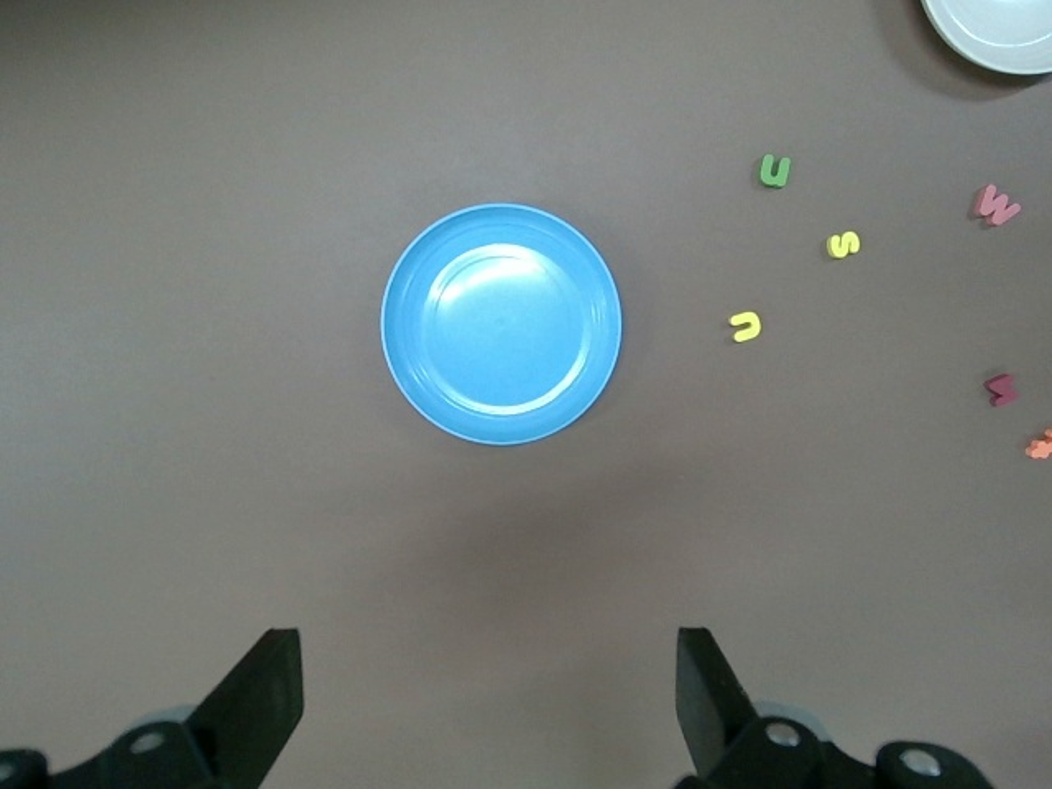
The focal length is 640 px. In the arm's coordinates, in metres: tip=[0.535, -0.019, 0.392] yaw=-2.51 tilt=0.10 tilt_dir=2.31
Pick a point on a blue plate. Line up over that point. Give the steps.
Blue plate: at (502, 308)
Going straight down, the gripper lands at: (514, 391)
Offset right in the picture ≈ -0.009 m
Offset up in the picture ≈ 0.071 m
Picture right, in the arm's axes = (cos(yaw), sin(yaw)) = (cos(-2.51), sin(-2.51)) = (-0.807, -0.590)
Picture up, in the arm's axes = (-sin(yaw), cos(yaw)) = (0.590, -0.807)
Move = offset right · picture right + offset up · picture up = -0.009 · (-0.807, -0.590) + 0.071 · (0.590, -0.807) = (0.049, -0.052) m
Target = tip + move = (0.535, -0.019) + (0.049, -0.052) = (0.584, -0.071) m
Length of the move = √(0.049² + (-0.052)²) = 0.071 m
Lined up before the move (within 0.02 m)? 0.071 ≥ 0.02, so no
